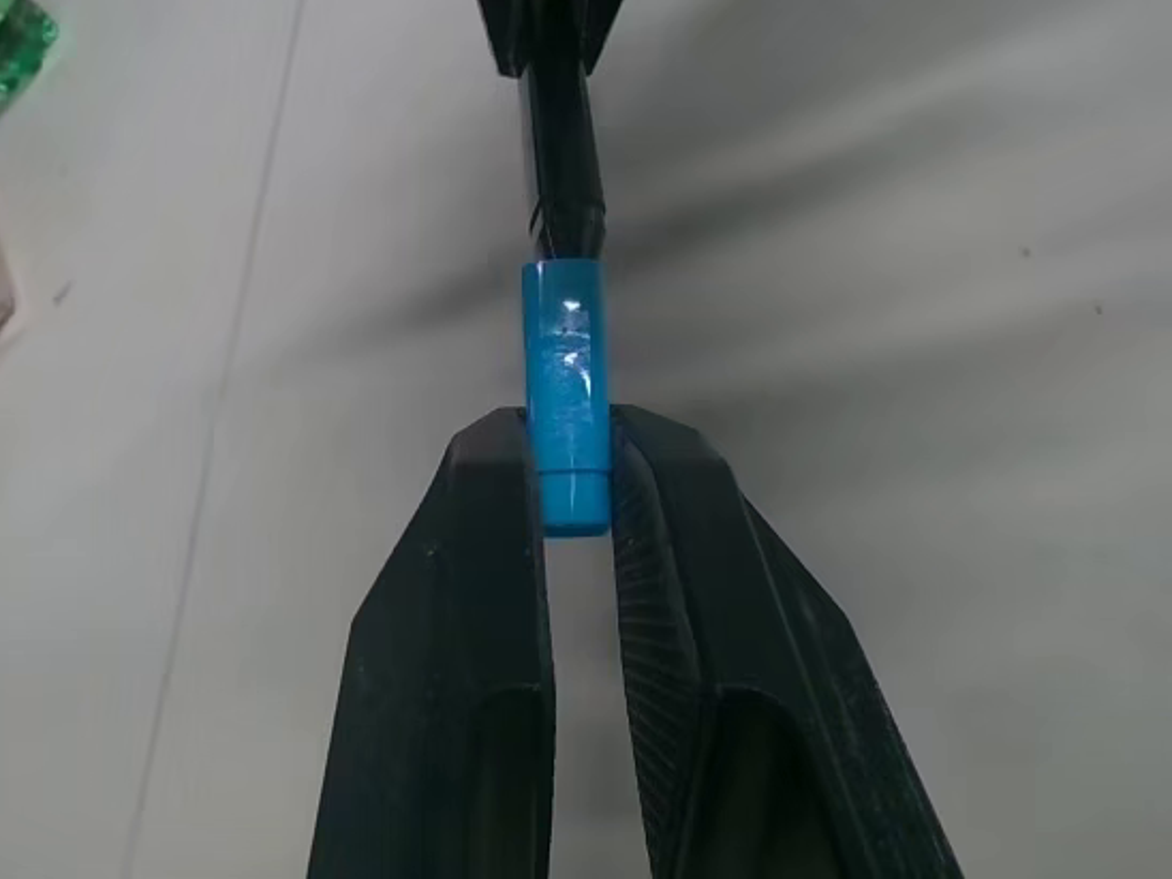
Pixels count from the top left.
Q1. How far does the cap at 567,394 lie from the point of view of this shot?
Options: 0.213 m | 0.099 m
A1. 0.099 m

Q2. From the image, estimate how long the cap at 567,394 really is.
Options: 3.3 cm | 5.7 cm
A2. 3.3 cm

